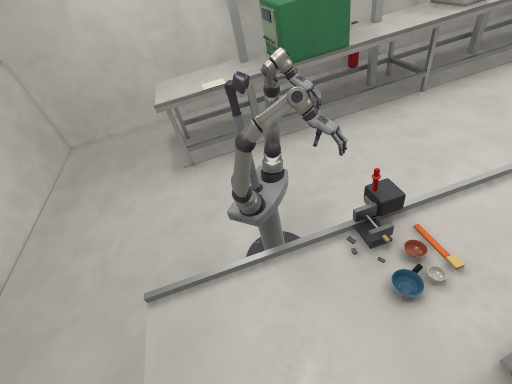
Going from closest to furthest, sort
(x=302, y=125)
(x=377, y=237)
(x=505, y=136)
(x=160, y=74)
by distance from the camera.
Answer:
(x=377, y=237) → (x=505, y=136) → (x=302, y=125) → (x=160, y=74)

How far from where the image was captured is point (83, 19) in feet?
12.065

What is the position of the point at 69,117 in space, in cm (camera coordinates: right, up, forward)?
(-300.6, 120.1, 437.4)

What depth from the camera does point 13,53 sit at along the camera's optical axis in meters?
3.702

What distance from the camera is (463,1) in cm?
340.0

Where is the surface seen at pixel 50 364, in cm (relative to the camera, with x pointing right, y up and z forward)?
(-152.5, -128.0, 201.3)

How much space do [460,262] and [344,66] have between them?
482.6 cm

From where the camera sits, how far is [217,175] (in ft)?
10.919

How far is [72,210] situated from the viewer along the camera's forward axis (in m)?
3.386

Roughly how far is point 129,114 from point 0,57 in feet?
5.551

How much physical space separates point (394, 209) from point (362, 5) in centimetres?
468.1

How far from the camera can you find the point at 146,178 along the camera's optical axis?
358.8 centimetres

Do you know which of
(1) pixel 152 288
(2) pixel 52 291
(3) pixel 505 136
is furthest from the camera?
(3) pixel 505 136

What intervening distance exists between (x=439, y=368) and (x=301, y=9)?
313.3 centimetres

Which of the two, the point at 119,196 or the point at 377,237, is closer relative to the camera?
the point at 377,237

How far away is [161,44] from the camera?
161.10 inches

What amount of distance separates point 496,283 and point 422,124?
2.772 m

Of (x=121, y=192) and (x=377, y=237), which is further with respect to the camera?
(x=121, y=192)

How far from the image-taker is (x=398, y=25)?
11.209 feet

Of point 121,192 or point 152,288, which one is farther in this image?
point 121,192

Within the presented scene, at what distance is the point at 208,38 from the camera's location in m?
4.207

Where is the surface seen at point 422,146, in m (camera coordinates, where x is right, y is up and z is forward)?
(1.829, 0.500, 2.981)

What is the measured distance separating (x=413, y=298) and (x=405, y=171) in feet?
6.715
